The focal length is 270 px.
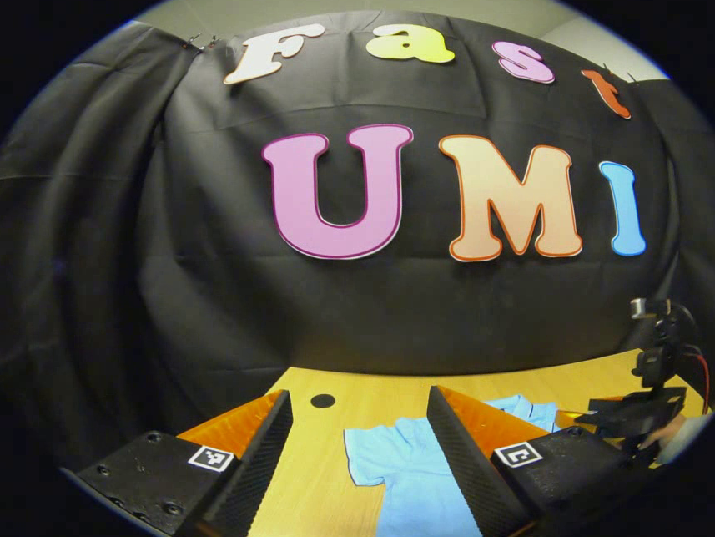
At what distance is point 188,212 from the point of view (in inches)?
22.26

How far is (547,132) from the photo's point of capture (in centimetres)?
41.7

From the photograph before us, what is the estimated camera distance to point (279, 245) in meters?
0.55

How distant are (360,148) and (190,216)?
451 millimetres

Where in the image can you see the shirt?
[418, 492]

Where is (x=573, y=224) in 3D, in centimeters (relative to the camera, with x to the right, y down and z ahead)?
(46.9, -11.5, 43.1)

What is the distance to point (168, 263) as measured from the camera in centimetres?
56.8

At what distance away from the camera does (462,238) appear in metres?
0.48

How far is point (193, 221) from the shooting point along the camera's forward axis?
1.860 feet

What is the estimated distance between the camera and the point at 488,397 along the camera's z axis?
0.45 metres

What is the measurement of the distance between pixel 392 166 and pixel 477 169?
0.565 ft

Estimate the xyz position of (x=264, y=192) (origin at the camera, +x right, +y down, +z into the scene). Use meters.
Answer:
(-0.203, -0.191, 0.540)

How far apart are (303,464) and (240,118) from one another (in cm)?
83.8

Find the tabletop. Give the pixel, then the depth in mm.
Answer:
(323, 401), 492 mm

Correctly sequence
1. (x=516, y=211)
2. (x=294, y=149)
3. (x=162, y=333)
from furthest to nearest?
(x=162, y=333) → (x=294, y=149) → (x=516, y=211)

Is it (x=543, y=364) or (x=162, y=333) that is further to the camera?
(x=162, y=333)

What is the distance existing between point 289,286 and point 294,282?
0.02 m

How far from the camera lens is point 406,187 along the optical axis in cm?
48.8
